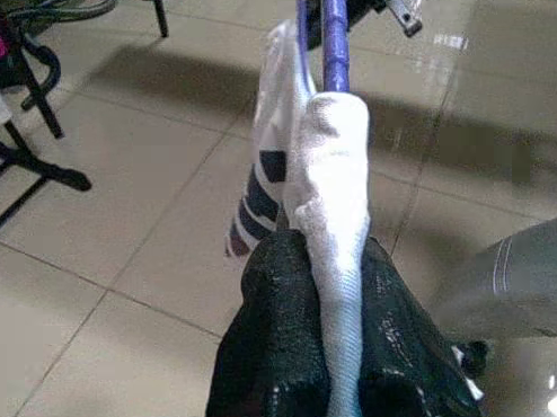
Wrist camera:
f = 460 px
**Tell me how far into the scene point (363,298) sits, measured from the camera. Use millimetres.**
approx. 67 millimetres

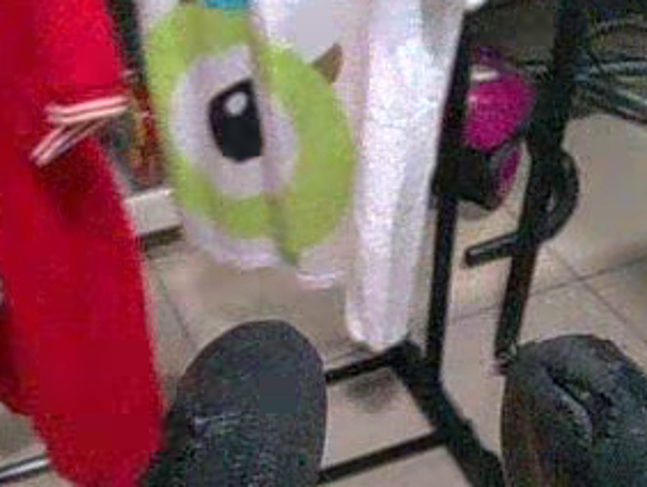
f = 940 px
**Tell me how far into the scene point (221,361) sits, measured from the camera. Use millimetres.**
approx. 95 millimetres

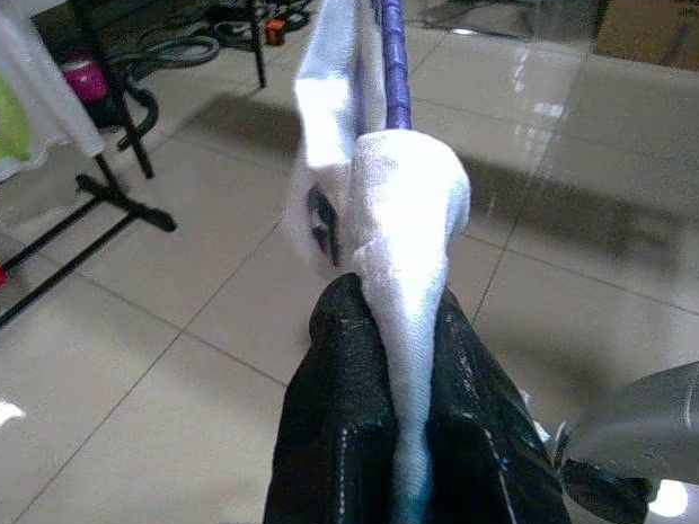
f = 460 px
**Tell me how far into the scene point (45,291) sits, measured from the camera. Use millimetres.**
approx. 1021 millimetres

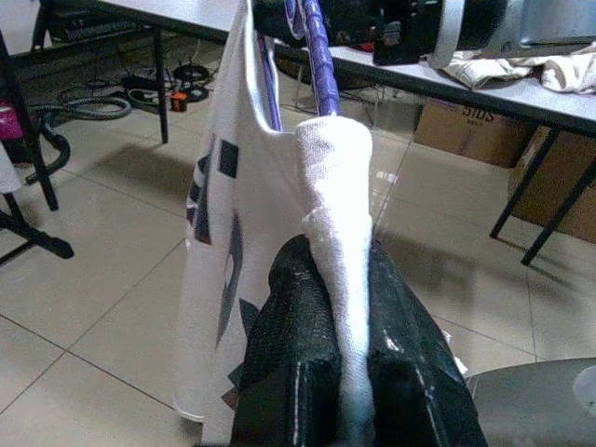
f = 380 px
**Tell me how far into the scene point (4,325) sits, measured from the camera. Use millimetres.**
approx. 894 millimetres

